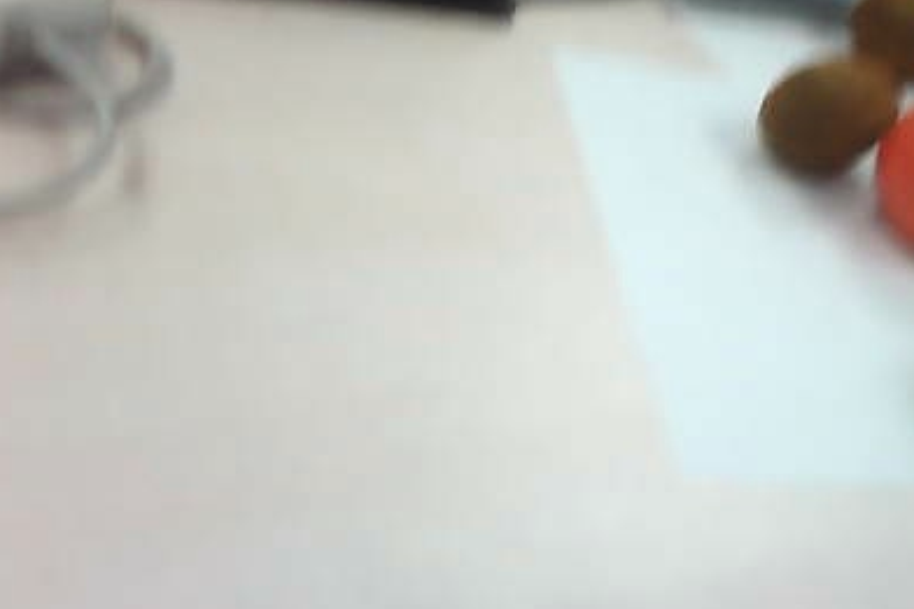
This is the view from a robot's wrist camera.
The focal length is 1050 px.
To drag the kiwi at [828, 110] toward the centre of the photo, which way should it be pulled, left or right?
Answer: Left.
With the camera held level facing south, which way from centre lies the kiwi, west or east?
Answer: West.
